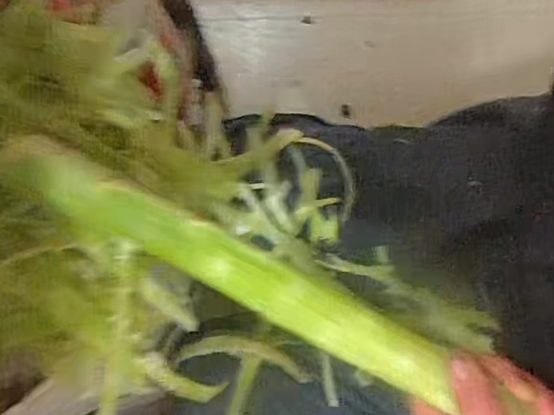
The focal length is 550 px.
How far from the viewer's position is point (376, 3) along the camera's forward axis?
105.5 cm

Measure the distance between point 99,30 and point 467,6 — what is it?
833mm

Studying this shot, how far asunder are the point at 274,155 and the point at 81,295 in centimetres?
18.6

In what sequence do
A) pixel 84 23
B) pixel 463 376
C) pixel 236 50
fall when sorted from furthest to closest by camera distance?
pixel 236 50
pixel 84 23
pixel 463 376

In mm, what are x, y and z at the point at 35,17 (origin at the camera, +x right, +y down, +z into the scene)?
(-155, -123, 382)

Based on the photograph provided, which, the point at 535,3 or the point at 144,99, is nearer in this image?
the point at 144,99

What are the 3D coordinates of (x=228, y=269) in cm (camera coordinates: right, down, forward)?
(-2.7, 3.6, 32.2)

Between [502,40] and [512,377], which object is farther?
[502,40]

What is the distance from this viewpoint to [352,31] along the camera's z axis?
39.96 inches

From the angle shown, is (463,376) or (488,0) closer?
(463,376)

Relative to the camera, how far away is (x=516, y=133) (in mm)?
442

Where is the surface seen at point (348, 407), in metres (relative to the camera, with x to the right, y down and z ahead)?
(0.060, 0.167, 0.456)

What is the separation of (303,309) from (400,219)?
0.577 feet

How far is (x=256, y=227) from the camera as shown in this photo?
0.456 m

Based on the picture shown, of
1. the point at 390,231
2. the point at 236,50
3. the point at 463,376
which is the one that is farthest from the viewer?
the point at 236,50

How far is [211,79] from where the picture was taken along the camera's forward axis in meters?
0.971

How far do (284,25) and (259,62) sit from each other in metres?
0.095

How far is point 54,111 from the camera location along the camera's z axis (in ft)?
1.257

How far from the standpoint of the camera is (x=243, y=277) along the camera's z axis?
32.2cm

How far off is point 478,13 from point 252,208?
2.564 feet

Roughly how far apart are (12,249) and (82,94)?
110mm

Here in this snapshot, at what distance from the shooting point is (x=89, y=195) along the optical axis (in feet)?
1.068

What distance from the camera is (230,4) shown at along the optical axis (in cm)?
103.7
